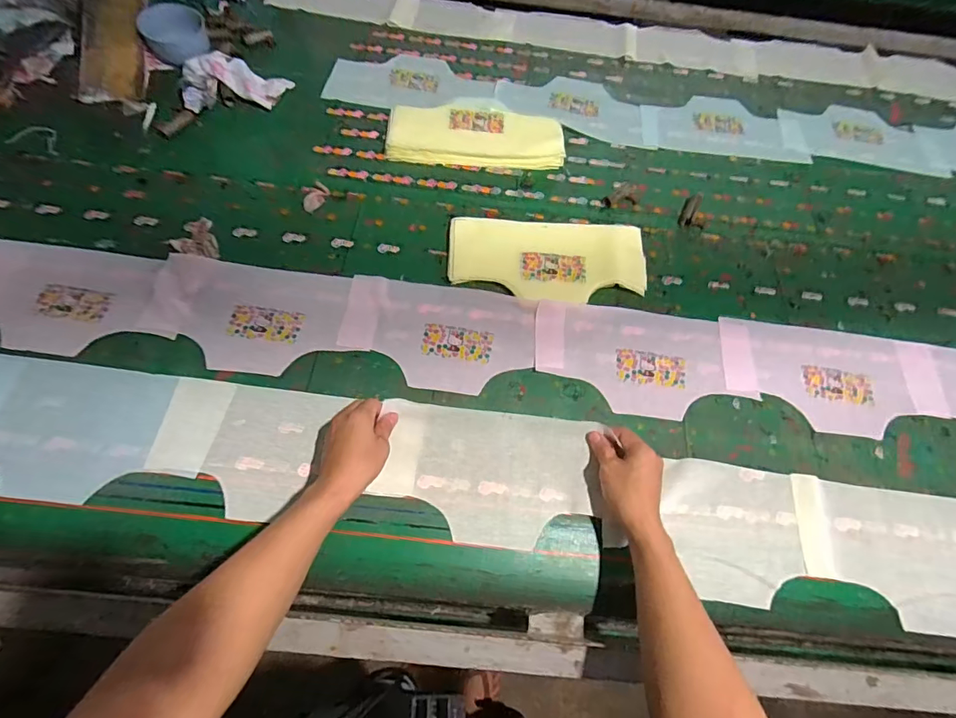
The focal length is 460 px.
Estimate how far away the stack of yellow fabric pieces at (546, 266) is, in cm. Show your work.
Edge pixels: (447, 257), (646, 267)
Actual size ≈ 31.7 cm
Apparent size = √((646 − 447)² + (267 − 257)²) = 199 px
Distance from the camera = focal length × actual size ÷ apparent size = 460 × 31.7 ÷ 199 = 73.3 cm
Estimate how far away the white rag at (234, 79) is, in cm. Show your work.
Edge pixels: (181, 89), (295, 83)
Actual size ≈ 21.0 cm
Apparent size = √((295 − 181)² + (89 − 83)²) = 114 px
Distance from the camera = focal length × actual size ÷ apparent size = 460 × 21.0 ÷ 114 = 84.7 cm
